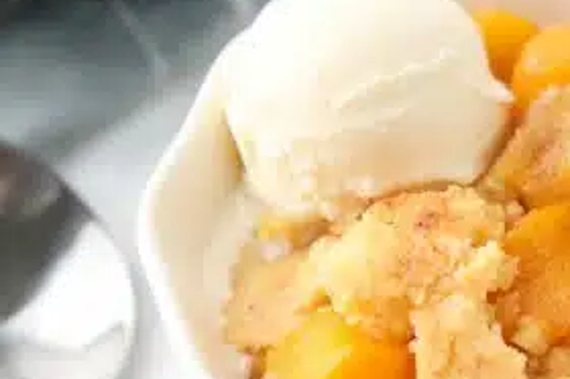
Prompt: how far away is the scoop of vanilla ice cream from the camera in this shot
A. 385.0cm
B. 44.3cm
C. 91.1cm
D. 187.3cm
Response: B

